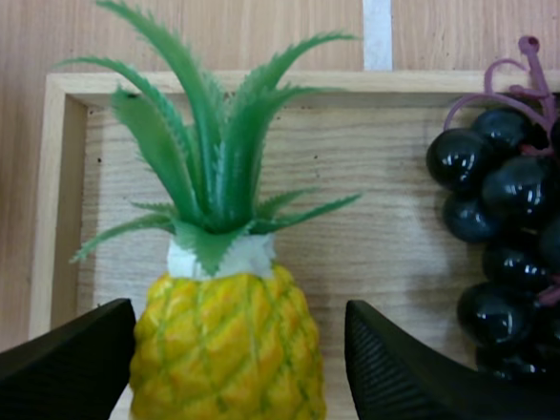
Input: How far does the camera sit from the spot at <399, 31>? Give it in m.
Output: 0.159
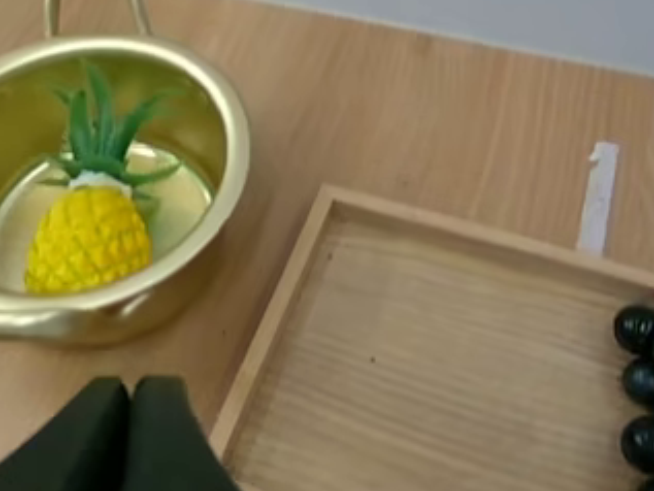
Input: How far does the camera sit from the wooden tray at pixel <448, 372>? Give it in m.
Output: 0.338
